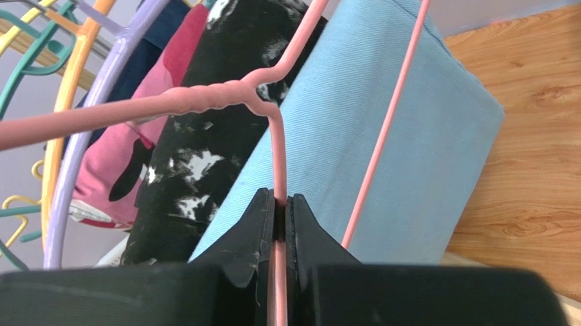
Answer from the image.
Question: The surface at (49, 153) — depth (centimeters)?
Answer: approximately 21.4 cm

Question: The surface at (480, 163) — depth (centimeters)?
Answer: approximately 38.1 cm

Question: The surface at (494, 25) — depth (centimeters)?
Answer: approximately 64.6 cm

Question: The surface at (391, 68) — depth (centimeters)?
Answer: approximately 26.0 cm

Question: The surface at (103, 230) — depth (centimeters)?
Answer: approximately 84.1 cm

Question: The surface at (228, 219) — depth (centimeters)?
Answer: approximately 24.4 cm

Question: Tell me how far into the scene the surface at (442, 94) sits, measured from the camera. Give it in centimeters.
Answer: approximately 30.0 cm

